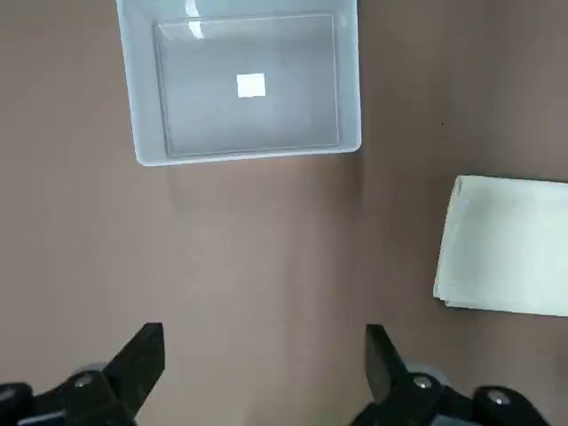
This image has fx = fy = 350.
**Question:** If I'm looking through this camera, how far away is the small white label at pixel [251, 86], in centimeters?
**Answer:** About 57.3 centimeters.

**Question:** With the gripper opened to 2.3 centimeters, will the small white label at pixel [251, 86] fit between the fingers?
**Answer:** Nope.

